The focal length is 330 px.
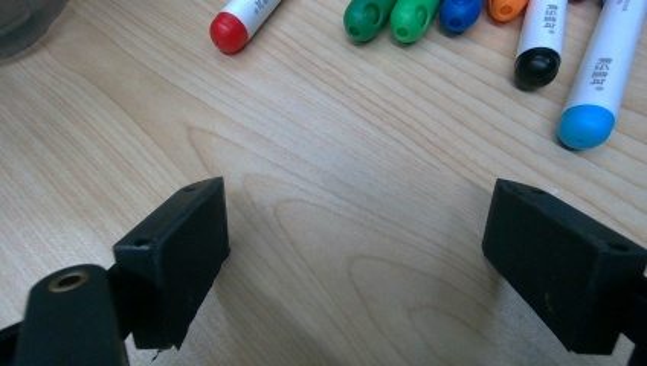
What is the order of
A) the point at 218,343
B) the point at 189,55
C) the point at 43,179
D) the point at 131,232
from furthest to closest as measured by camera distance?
the point at 189,55, the point at 43,179, the point at 218,343, the point at 131,232

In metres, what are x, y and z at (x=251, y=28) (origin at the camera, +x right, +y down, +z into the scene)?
(-0.030, -0.064, 0.137)

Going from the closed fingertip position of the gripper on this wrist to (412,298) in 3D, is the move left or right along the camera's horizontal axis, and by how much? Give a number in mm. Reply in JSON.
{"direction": "right", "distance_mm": 17}

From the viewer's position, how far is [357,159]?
11.6 cm

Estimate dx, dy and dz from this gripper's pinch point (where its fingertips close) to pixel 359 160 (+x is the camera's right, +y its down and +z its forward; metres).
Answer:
(0.004, -0.014, 0.004)

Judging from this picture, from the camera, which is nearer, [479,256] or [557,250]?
[557,250]

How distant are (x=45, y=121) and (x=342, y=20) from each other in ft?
0.421

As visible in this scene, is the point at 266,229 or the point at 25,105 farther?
the point at 25,105

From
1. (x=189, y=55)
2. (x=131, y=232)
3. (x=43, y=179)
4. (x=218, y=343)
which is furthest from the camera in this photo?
(x=189, y=55)

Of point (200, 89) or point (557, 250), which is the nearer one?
point (557, 250)

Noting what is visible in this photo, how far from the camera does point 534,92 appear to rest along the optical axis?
0.429ft

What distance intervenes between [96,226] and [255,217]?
0.051 m

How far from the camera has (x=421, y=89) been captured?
0.432 ft

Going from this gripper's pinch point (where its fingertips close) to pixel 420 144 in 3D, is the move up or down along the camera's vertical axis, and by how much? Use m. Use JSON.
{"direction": "up", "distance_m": 0.020}

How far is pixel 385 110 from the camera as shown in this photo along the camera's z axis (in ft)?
0.415

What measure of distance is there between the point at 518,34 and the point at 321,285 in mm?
139

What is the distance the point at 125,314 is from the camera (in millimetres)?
61

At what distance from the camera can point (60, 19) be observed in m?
0.154

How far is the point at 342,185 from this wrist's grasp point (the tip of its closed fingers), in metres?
0.006

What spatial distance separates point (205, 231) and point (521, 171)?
104 millimetres

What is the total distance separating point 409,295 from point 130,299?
7.0cm

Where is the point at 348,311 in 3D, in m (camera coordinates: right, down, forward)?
(0.007, 0.037, 0.093)

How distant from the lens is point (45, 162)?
0.117m

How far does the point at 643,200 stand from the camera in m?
0.109

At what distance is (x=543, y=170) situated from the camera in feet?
0.374

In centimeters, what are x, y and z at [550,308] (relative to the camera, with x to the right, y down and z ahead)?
(4.7, 2.6, 6.8)

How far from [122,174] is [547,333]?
14.0cm
